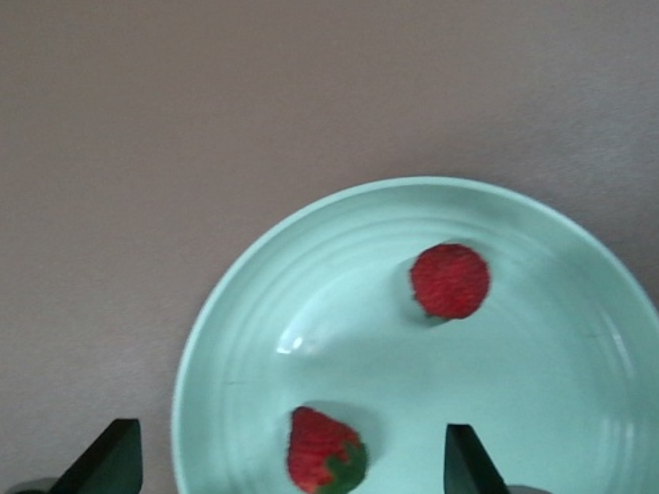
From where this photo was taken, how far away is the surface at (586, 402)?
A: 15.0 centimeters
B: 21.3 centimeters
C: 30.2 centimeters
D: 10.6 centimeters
B

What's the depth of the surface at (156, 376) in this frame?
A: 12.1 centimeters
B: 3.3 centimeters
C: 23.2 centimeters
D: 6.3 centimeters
C

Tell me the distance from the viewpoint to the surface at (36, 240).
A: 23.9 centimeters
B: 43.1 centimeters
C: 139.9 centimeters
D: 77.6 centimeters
A

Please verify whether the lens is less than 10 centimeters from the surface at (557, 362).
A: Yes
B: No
B

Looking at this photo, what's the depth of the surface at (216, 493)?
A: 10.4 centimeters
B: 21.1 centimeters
B

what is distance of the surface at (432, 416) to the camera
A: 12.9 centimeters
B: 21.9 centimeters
B

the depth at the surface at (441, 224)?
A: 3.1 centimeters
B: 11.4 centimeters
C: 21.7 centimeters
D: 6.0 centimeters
C

